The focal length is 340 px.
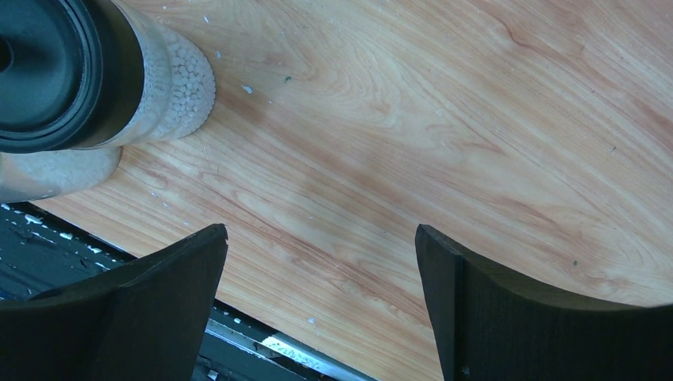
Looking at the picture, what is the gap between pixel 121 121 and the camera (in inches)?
4.86

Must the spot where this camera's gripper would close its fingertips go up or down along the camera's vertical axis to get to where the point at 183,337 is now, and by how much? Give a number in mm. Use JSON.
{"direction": "down", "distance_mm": 28}

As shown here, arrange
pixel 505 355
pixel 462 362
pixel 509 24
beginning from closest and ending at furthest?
1. pixel 505 355
2. pixel 462 362
3. pixel 509 24

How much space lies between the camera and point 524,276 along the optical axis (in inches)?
3.48

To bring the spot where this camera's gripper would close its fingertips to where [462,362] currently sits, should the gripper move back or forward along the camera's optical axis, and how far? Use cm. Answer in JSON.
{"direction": "back", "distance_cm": 5.3}

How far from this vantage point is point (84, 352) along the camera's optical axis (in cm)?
6.6

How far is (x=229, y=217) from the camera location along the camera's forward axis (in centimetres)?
22.8

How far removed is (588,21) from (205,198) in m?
0.264

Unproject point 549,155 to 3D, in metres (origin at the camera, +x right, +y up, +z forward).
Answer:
(0.142, 0.021, 0.223)

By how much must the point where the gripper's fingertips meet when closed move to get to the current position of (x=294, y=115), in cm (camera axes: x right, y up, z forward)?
(-1.9, 6.5, 6.6)

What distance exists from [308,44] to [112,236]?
0.181 m

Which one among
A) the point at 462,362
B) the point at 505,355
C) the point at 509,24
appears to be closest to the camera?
the point at 505,355

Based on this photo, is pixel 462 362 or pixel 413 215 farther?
pixel 413 215

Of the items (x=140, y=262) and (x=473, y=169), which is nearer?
(x=140, y=262)

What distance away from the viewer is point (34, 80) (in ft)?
0.341

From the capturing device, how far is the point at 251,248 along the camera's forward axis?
23.2 centimetres

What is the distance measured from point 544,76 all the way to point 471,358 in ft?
0.637

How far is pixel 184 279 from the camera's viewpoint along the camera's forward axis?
0.108 meters

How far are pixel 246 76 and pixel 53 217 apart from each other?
6.36 inches

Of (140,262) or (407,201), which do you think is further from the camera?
(407,201)

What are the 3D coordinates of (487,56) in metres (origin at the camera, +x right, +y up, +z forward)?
(0.095, 0.082, 0.210)

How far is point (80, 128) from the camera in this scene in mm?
109

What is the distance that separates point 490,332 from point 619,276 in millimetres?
235

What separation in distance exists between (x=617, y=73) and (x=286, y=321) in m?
0.273

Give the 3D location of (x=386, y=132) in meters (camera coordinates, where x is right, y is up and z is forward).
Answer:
(0.034, 0.036, 0.218)

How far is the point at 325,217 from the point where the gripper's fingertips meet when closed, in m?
0.080

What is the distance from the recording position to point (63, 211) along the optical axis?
0.225m
